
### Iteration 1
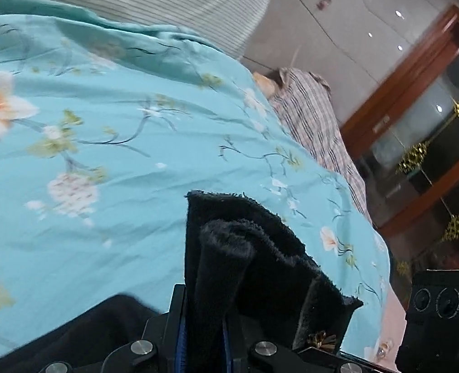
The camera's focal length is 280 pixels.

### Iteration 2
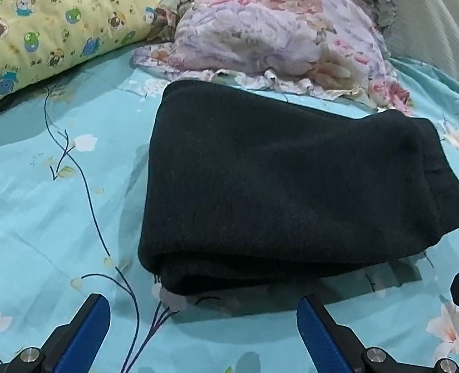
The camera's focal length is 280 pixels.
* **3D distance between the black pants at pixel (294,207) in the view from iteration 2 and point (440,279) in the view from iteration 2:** 17.2cm
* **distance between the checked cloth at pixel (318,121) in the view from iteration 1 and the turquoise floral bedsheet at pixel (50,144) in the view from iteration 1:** 138.8cm

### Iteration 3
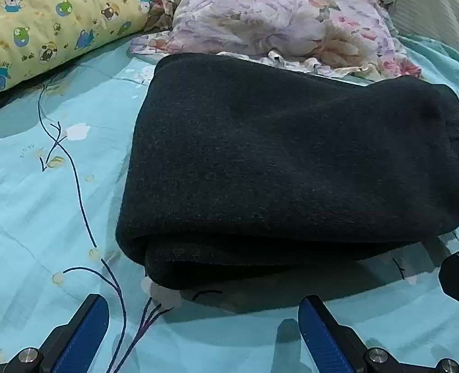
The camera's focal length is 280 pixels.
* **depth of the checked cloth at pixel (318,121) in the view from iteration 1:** 142.9cm
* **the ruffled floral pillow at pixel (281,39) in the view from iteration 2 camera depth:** 38.2cm
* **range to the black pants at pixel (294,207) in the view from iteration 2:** 14.5cm
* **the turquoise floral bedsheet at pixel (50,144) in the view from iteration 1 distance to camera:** 24.6cm
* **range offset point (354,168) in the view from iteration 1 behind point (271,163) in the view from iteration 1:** 111.9cm
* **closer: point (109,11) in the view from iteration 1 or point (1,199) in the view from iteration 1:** point (1,199) in the view from iteration 1
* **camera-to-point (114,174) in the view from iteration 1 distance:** 27.0cm
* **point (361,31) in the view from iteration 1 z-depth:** 140.5cm
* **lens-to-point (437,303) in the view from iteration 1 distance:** 15.2cm
